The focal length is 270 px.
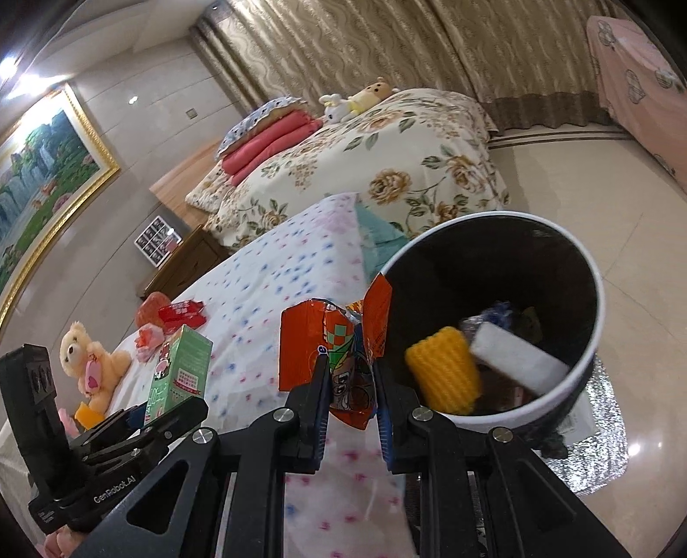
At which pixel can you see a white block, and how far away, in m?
(517, 366), 0.150 m

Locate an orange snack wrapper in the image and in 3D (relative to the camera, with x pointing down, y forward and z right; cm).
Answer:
[339, 357], at (3.4, 11.3, -0.2)

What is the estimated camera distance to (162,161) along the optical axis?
149.5 cm

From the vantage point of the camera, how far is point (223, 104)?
6.191 feet

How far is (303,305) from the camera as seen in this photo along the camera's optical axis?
12.6 centimetres

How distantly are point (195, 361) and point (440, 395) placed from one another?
193mm

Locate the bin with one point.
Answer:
[598,301]

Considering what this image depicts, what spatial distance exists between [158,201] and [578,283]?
2.07 m

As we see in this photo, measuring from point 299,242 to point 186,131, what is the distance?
6.886ft

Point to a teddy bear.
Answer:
[91,362]

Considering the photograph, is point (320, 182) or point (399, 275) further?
point (320, 182)

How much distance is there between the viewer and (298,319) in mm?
126

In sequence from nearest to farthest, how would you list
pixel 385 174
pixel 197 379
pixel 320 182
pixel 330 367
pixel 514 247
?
pixel 330 367
pixel 197 379
pixel 514 247
pixel 385 174
pixel 320 182

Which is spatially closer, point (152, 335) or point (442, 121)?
point (152, 335)

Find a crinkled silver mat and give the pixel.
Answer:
(600, 440)

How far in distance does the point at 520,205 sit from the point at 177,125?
7.612 ft

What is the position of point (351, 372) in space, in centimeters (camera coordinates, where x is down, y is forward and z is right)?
(4.1, 11.3, 0.3)

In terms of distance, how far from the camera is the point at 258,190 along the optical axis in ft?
3.80

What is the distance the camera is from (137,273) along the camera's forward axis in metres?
1.37

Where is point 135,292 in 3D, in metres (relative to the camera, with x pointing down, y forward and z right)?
(0.061, 1.357, -1.352)

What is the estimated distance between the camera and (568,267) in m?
0.17

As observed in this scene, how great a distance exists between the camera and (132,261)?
1348mm
